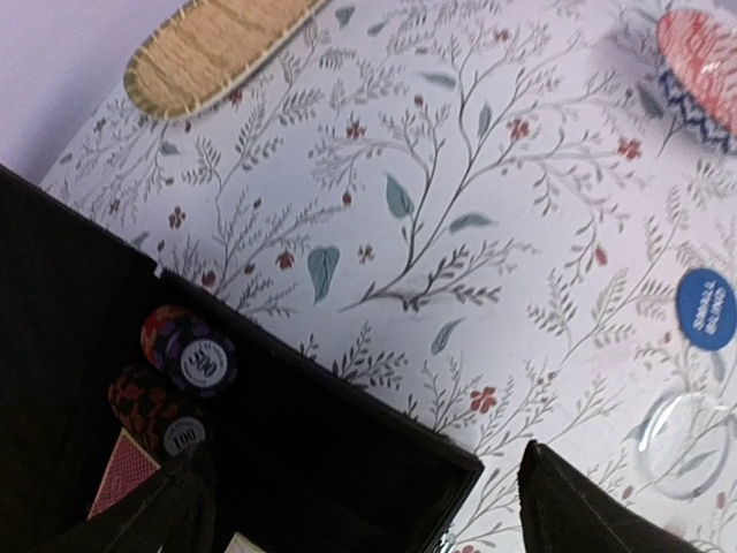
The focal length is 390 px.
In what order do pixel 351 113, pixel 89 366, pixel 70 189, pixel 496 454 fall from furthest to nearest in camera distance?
pixel 70 189 → pixel 351 113 → pixel 89 366 → pixel 496 454

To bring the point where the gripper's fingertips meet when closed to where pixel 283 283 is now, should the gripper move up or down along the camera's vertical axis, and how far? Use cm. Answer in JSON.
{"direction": "up", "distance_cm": 4.4}

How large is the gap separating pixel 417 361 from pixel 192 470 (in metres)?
0.137

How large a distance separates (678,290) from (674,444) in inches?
3.37

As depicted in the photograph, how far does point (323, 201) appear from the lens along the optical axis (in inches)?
9.39

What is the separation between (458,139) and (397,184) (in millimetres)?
49

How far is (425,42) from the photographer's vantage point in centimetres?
25.9

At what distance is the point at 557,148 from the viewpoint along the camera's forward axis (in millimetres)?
214

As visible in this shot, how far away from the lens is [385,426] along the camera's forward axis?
17.5 centimetres

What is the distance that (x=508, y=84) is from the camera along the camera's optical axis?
23.4 cm

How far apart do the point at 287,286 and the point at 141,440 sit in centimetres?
12.5

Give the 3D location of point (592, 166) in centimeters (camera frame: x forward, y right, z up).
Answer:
(20.6, 13.8, 6.4)

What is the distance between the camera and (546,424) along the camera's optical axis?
0.175 metres

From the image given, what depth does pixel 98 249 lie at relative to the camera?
0.625 ft

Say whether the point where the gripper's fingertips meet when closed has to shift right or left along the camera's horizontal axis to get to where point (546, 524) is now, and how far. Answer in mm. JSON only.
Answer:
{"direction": "right", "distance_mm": 45}

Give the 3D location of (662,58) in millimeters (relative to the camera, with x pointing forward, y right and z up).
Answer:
(159, 173, 124)

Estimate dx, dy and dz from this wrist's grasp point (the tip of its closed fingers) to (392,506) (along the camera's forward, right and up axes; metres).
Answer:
(0.067, 0.012, -0.058)

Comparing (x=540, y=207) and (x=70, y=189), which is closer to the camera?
(x=540, y=207)

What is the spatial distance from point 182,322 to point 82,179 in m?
0.243

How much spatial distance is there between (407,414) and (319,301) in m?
0.079

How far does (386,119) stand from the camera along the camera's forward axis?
0.246 m

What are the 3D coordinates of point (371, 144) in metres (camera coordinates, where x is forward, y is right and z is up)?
(0.243, 0.004, 0.081)

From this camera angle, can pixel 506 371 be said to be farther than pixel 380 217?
No

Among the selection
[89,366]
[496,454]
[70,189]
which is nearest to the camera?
[496,454]

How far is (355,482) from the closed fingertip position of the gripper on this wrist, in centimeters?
9.2

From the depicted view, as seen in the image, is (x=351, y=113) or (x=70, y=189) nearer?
(x=351, y=113)

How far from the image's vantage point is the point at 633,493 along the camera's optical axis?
5.97 inches
